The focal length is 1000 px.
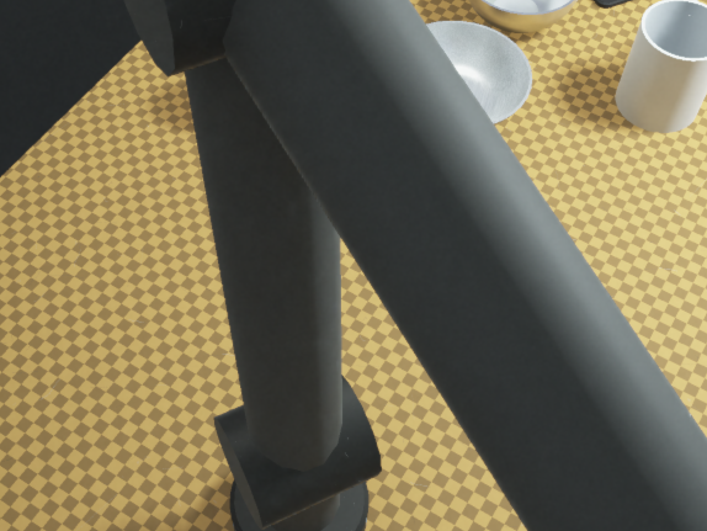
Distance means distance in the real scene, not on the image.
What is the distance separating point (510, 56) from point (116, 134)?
42.9 centimetres

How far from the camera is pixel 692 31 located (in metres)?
1.056

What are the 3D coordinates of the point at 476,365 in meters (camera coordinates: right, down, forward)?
(0.039, 0.031, 0.316)

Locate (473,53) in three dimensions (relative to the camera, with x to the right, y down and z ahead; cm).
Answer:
(13.1, -23.2, 110.5)

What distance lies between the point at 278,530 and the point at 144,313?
0.262 meters

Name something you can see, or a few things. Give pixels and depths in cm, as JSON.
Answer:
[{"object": "mug", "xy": [668, 79], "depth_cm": 101.0}]

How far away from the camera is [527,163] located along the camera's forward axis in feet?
3.423

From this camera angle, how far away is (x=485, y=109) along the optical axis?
1.078m

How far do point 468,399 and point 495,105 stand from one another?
31.24 inches

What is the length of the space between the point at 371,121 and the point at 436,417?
588 mm

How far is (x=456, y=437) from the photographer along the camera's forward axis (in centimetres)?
86.8

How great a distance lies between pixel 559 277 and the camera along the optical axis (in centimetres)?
31.6

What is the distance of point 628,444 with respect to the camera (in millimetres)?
303

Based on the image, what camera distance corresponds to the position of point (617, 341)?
1.038 ft

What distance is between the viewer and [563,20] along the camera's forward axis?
3.818 ft
